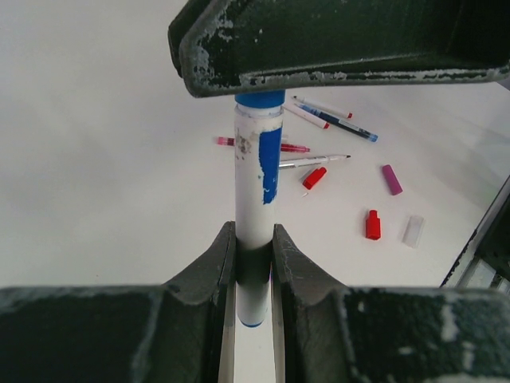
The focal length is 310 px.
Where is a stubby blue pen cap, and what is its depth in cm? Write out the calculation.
Location: (263, 100)
Opposite edges: (238, 102), (284, 98)
Apparent size = √((284 - 238)² + (102 - 98)²) = 46 px
True size ≈ 1.5 cm
Depth = focal length × true size / apparent size = 310 × 1.5 / 46 = 10.1 cm
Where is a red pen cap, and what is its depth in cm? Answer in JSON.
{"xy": [317, 173], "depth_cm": 37.7}
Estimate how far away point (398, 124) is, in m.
0.451
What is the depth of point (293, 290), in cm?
7.3
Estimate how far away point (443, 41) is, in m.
0.079
